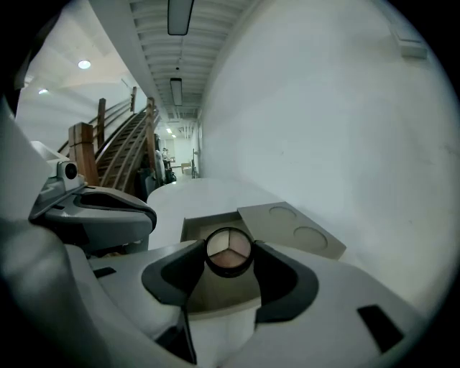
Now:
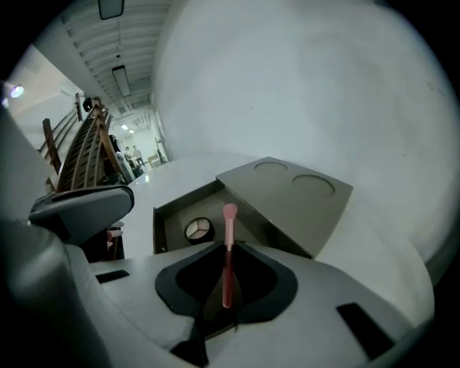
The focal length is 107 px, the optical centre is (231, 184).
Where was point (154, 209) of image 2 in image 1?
[185, 219]
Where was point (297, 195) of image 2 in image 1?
[293, 242]
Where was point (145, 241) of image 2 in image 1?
[169, 239]
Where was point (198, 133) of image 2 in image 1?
[232, 159]
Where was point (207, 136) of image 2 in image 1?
[239, 164]
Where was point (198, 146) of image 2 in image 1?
[229, 170]
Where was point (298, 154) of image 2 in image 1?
[313, 205]
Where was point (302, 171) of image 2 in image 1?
[307, 223]
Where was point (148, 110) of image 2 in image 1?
[193, 122]
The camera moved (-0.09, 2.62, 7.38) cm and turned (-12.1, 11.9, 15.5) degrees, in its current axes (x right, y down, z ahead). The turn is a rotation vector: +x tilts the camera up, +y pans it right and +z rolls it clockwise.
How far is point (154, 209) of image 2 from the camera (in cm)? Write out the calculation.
In image 1: (185, 219)
Lens distortion: too large to triangulate
Depth by eye ≈ 20.3 cm
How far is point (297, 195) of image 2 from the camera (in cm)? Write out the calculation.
In image 1: (293, 242)
Lens distortion: too large to triangulate
Depth by eye ≈ 16.0 cm
